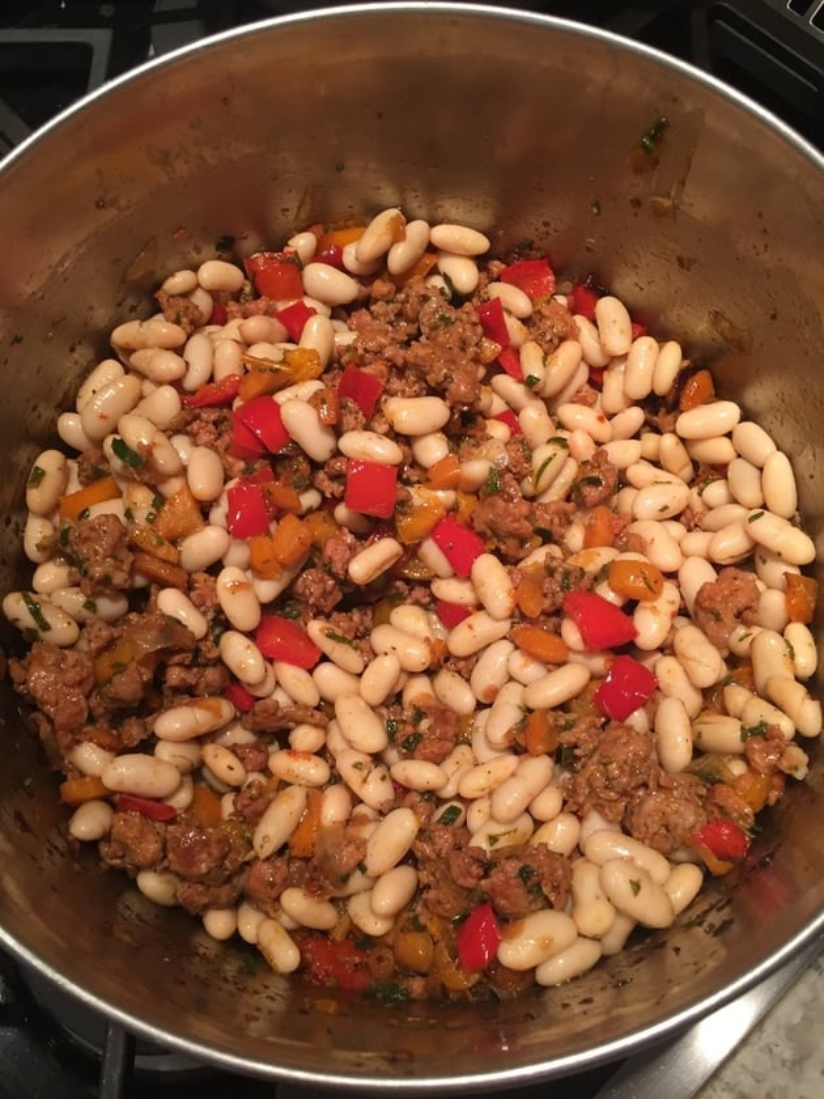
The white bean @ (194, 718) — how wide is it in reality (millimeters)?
8 mm.
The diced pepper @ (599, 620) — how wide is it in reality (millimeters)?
10 mm.
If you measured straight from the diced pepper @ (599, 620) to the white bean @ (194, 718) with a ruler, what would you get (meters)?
0.089 m.
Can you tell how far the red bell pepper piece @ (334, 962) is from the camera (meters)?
0.315 m.
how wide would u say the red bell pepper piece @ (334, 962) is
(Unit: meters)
0.011 m.
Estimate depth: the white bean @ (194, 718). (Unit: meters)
0.319 m.
